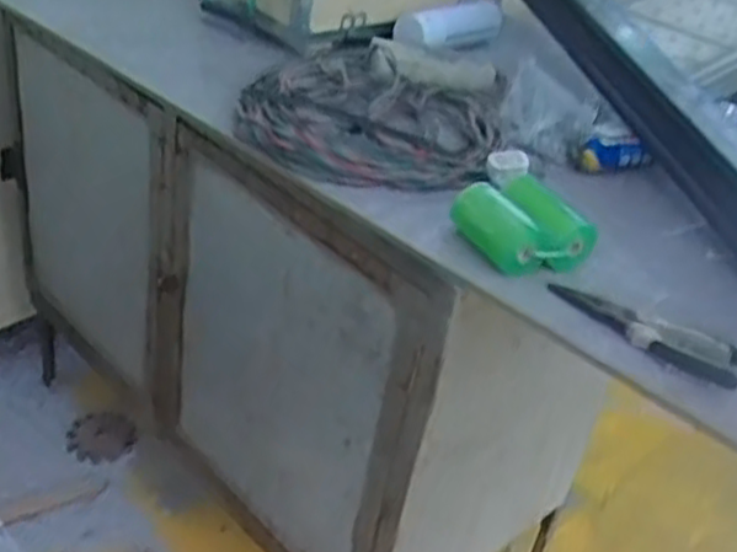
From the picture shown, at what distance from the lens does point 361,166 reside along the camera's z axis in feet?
3.39

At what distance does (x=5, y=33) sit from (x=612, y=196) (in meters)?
0.99

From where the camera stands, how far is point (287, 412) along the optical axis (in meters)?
1.28

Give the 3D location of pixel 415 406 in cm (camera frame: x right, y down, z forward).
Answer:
(5.4, 15.1, 105.5)

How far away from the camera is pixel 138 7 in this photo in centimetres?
131.6

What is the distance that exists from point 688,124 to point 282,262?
0.52 metres

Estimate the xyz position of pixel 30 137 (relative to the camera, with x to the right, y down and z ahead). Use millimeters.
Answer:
(-592, -243, 1558)

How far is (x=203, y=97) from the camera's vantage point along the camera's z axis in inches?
44.59

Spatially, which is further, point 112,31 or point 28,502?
point 28,502

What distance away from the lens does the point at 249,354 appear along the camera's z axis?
129.6 centimetres

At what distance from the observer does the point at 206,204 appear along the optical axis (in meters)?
1.23

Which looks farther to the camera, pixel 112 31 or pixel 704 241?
pixel 112 31

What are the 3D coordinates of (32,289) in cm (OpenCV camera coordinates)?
(-68.4, 2.8, 182.0)

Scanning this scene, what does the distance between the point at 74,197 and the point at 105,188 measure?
137 mm

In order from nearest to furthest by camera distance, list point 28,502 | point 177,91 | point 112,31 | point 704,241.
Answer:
point 704,241, point 177,91, point 112,31, point 28,502

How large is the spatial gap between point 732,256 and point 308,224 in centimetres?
47.5

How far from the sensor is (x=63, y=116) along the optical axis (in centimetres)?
142.8

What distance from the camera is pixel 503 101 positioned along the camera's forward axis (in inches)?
47.54

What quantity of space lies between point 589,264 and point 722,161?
24.8 centimetres

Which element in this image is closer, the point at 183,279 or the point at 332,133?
the point at 332,133

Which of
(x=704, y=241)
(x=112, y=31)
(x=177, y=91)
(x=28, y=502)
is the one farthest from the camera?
(x=28, y=502)

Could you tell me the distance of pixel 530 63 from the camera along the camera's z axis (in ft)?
4.13

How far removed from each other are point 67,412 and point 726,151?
1433 millimetres
